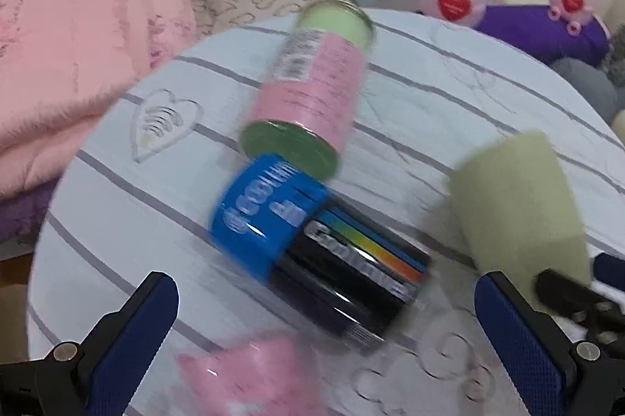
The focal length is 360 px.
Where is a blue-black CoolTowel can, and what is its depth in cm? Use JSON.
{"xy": [339, 268], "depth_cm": 15.7}
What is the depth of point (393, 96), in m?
0.29
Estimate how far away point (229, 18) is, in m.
1.01
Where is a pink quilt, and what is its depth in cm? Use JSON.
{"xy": [31, 65], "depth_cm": 54.2}
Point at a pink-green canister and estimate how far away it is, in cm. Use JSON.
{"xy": [301, 121], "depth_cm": 19.5}
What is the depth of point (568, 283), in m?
0.14
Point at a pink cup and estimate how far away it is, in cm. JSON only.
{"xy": [259, 394], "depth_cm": 12.8}
